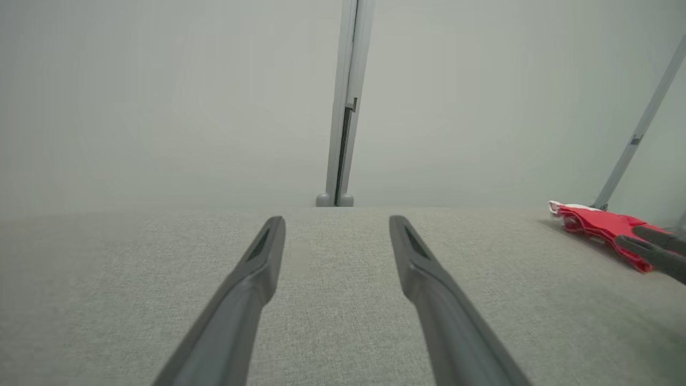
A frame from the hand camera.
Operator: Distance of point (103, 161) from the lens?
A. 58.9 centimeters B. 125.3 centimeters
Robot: A
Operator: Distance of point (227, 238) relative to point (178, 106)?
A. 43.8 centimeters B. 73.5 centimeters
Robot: A
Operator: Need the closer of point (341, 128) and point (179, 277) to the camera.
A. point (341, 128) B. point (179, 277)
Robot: B
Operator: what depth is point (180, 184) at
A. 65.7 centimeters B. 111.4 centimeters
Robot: A
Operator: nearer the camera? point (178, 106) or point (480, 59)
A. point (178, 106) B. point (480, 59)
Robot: A
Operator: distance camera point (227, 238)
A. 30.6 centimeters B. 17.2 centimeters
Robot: A
